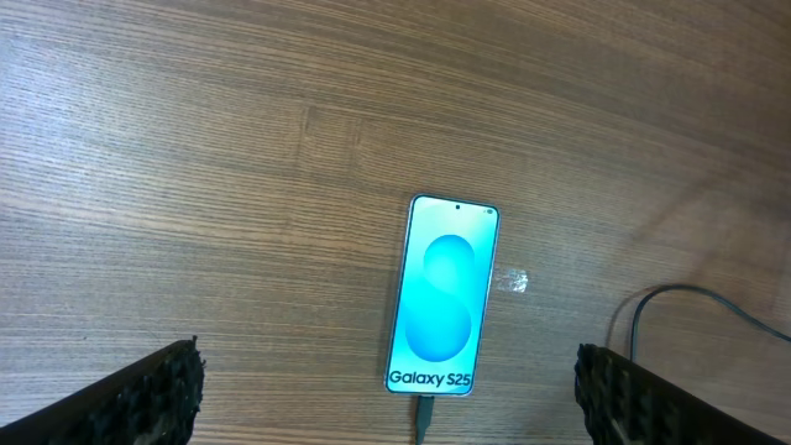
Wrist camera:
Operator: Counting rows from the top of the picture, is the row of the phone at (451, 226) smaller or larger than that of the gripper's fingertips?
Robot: smaller
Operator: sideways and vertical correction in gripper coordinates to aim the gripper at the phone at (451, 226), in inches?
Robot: right: 1.6 inches and down: 2.3 inches
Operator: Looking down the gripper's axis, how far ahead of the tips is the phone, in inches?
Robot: 7.6 inches
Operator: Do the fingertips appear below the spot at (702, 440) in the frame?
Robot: no
